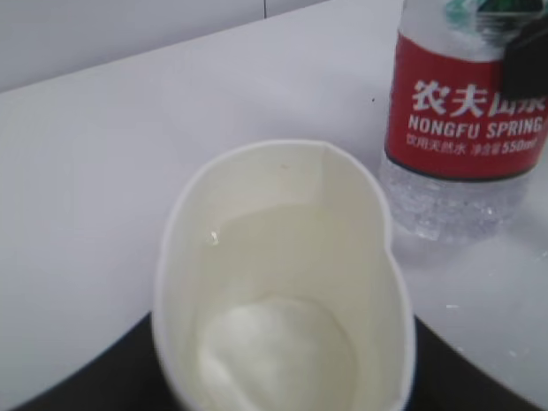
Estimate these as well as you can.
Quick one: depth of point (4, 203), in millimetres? Approximately 251 millimetres.
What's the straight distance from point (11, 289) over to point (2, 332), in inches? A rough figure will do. Looks like 1 inch.
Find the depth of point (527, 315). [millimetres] Estimated at 190 millimetres.
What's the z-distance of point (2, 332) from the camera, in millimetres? Around 187 millimetres.
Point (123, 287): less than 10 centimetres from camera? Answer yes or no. no
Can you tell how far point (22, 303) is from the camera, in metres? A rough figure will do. 0.20 metres or so.
